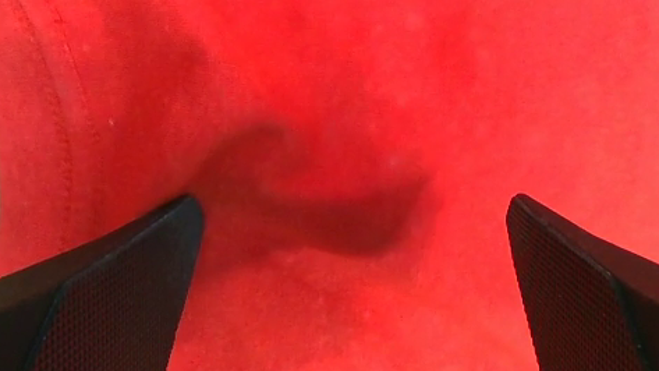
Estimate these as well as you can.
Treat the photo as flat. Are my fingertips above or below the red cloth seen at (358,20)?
In the photo, the fingertips are below the red cloth seen at (358,20).
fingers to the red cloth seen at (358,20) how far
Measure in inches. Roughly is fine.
2 inches from the fingertips.
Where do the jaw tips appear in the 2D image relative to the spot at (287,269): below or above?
The jaw tips appear above the spot at (287,269) in the 2D image.
